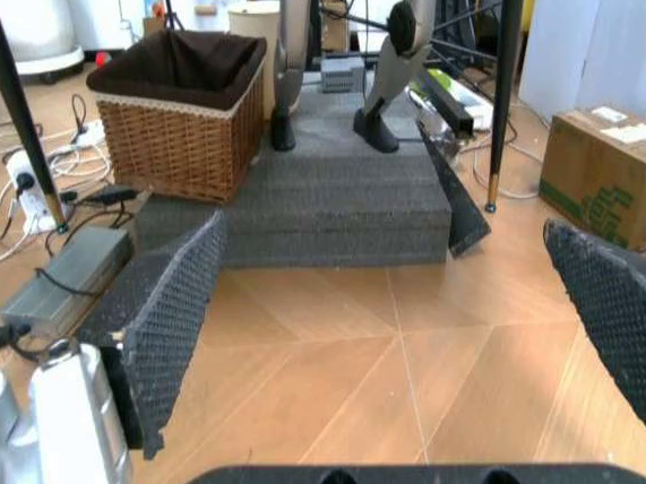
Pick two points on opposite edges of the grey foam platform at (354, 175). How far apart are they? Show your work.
Actual size: about 51.5 cm
Opposite edges: (248, 177), (435, 174)
Size in pixels = sqrt((435 - 248)^2 + (177 - 174)^2) = 187 px
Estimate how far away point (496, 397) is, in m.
0.651
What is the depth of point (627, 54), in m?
1.121
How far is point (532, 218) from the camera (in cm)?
104.3
